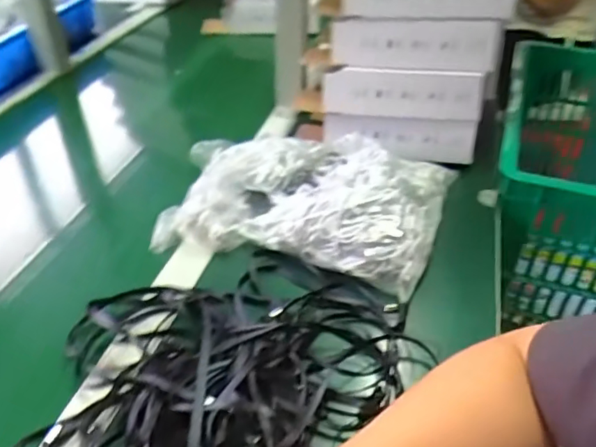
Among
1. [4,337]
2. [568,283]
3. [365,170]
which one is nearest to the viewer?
[365,170]

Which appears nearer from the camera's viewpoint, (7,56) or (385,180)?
(385,180)

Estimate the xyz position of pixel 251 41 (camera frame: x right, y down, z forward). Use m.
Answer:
(-0.098, -0.378, 1.098)

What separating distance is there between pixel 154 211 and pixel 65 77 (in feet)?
1.07

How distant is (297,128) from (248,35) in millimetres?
398

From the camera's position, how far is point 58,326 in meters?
1.20

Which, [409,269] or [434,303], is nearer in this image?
[409,269]

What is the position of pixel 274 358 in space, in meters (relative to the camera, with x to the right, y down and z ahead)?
(-0.019, 0.112, 0.438)

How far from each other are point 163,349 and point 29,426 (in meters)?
0.97

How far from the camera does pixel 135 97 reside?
1.39m

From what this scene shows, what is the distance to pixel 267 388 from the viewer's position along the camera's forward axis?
0.43 metres

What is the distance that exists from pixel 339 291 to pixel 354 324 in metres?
0.04

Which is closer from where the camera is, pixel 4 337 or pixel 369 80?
pixel 369 80

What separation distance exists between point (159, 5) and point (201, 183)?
833 millimetres

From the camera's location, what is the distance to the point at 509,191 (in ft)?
2.04

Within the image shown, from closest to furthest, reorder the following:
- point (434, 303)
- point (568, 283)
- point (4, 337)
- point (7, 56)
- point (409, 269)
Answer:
point (409, 269) < point (568, 283) < point (7, 56) < point (434, 303) < point (4, 337)

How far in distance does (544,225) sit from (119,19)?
109.9cm

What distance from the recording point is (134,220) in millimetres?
1127

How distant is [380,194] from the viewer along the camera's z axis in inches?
21.40

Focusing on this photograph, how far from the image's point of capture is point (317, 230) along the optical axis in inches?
21.08

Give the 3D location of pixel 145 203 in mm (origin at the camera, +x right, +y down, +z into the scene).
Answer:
(-327, -42, 1129)

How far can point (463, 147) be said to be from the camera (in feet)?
2.30

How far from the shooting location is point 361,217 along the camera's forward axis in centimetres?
53.5
